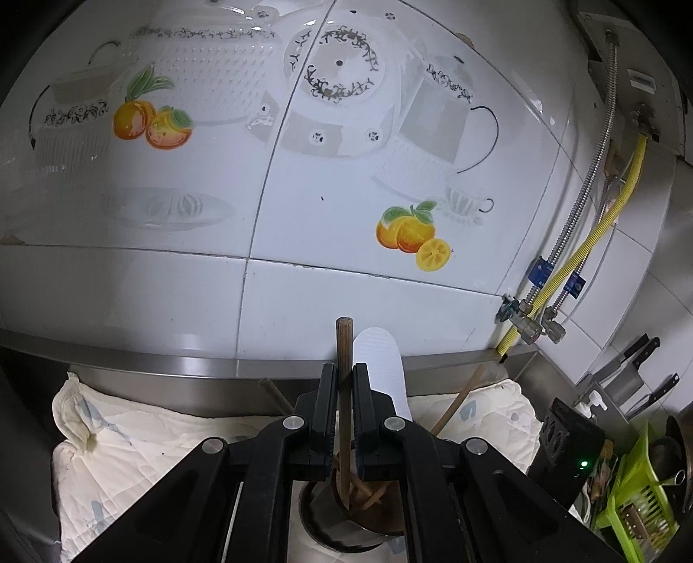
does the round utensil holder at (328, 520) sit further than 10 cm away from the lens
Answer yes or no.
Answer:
Yes.
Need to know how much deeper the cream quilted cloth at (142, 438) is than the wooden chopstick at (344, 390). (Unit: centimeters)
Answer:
8.2
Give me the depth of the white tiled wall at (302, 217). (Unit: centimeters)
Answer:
19.3
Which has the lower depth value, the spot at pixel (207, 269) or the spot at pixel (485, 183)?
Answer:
spot at pixel (207, 269)
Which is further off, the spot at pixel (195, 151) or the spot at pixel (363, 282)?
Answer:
spot at pixel (363, 282)
